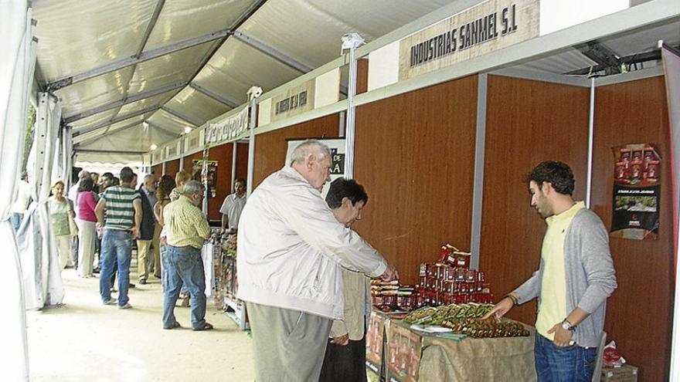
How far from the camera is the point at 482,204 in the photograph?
382cm

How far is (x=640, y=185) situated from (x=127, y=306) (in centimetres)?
579

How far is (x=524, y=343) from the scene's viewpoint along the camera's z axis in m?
3.25

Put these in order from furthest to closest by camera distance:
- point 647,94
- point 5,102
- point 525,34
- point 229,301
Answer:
point 229,301 > point 647,94 > point 5,102 > point 525,34

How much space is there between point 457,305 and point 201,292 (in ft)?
11.6

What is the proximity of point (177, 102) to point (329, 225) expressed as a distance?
11062mm

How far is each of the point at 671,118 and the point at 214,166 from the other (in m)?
9.02

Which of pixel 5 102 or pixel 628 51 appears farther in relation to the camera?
pixel 628 51

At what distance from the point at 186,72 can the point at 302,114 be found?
569 centimetres

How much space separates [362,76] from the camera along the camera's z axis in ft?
13.0

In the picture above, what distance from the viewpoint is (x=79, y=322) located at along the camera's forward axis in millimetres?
6496

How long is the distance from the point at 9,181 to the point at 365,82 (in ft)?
6.89

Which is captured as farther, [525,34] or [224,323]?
[224,323]

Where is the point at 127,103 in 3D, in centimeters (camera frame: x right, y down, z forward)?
(-393, -161, 1143)

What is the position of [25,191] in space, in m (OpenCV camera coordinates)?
(-3.52, 0.01, 6.95)

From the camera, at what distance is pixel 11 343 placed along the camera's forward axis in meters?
3.11

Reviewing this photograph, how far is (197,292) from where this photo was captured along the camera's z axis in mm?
6250

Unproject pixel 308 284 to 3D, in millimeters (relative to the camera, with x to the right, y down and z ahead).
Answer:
(-144, 430, 2846)

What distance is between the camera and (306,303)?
2826mm

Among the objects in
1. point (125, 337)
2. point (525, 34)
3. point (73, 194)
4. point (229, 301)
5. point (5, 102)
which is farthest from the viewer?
point (73, 194)

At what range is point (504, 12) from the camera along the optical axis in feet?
8.43

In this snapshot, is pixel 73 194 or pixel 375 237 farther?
pixel 73 194

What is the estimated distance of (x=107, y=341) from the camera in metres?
5.77
